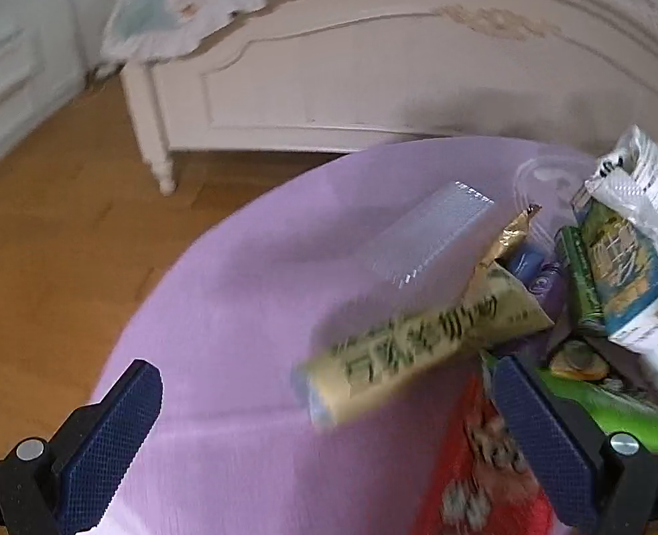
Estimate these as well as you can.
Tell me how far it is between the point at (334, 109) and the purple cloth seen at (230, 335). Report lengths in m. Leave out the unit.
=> 0.935
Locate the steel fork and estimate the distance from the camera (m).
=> No steel fork in this image
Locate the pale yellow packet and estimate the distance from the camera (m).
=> (418, 342), 0.172 metres
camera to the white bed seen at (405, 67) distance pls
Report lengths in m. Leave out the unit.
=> 0.916
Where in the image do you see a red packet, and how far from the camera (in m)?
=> (478, 496), 0.124 metres
